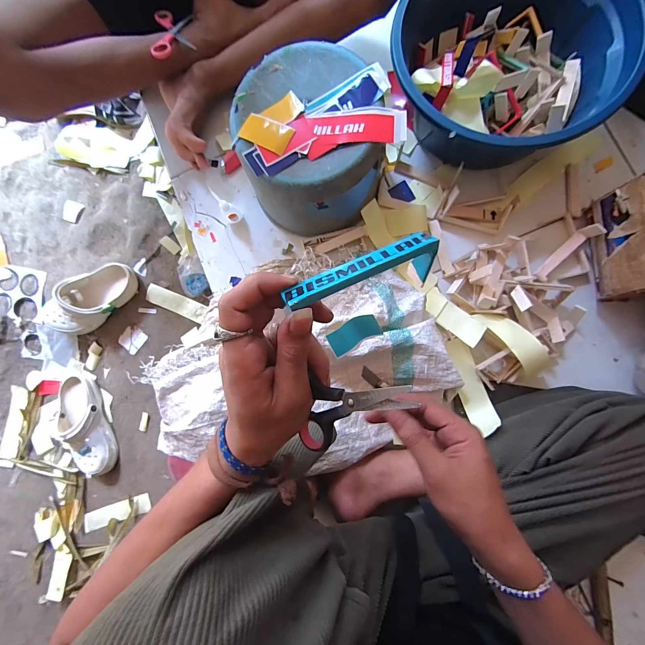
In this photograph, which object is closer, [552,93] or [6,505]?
[552,93]

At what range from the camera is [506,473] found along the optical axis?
0.438 m

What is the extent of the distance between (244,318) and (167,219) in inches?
26.92

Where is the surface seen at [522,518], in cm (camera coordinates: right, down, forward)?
(26.2, 25.6, 40.4)

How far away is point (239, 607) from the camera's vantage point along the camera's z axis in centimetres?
15.2

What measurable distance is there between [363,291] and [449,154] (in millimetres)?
294

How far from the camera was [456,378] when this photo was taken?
19.52 inches

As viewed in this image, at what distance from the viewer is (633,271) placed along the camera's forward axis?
443 mm

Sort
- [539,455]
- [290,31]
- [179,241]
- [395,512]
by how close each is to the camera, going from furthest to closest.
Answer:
[179,241]
[290,31]
[395,512]
[539,455]

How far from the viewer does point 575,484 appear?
400 mm

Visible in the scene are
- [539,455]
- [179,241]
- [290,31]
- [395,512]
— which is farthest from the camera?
[179,241]

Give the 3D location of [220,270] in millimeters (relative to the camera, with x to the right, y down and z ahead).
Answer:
(-203, -103, 613)

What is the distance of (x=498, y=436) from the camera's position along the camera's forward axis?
0.465 m

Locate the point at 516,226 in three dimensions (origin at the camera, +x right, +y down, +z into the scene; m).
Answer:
(0.344, -0.171, 0.548)

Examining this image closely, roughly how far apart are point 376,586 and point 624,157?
768mm

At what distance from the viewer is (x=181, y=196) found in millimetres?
637

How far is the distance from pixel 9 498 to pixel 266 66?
43.94 inches

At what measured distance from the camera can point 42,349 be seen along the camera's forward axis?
0.793 meters

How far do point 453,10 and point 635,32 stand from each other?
0.869 ft

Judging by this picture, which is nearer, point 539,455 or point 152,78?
point 539,455

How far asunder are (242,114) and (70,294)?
1.970 feet

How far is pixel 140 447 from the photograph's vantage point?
2.437 feet

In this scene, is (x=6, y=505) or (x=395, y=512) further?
(x=6, y=505)
